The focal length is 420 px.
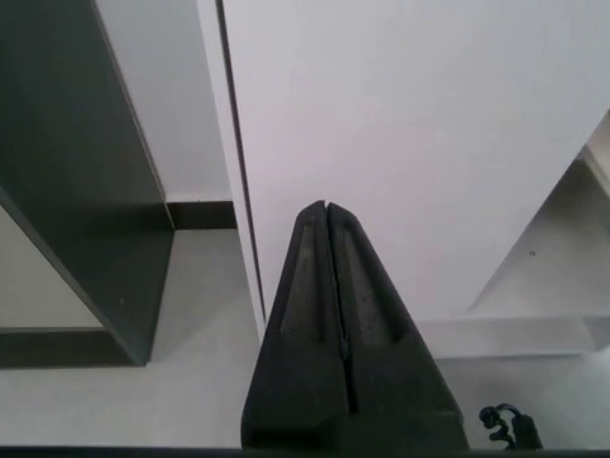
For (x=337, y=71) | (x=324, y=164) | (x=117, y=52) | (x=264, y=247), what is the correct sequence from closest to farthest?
(x=337, y=71) → (x=324, y=164) → (x=264, y=247) → (x=117, y=52)

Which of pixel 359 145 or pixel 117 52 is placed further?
pixel 117 52

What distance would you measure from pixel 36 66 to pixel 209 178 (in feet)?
0.95

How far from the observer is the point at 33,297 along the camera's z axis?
0.38m

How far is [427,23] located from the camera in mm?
198

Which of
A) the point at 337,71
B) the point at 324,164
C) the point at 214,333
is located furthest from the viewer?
the point at 214,333

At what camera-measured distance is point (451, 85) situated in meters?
0.23

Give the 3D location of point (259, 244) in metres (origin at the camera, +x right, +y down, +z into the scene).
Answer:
(-0.035, 0.012, 0.324)

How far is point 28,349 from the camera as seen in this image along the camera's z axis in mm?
518

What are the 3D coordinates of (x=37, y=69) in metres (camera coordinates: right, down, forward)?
(-0.203, -0.121, 0.311)

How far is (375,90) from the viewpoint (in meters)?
0.23

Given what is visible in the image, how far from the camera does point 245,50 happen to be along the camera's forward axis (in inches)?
7.98

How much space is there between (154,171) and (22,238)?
10.36 inches

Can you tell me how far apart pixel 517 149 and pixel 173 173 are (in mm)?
439

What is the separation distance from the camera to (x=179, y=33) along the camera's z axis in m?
0.43

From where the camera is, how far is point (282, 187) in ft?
0.91

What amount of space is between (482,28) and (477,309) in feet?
1.06

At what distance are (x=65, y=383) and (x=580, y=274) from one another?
0.63 meters

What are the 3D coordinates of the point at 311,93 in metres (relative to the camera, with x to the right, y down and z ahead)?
(0.004, -0.072, 0.224)

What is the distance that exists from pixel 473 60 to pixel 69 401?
22.20 inches

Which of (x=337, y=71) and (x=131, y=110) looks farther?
(x=131, y=110)

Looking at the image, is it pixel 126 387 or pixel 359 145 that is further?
pixel 126 387

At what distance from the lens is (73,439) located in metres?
0.49
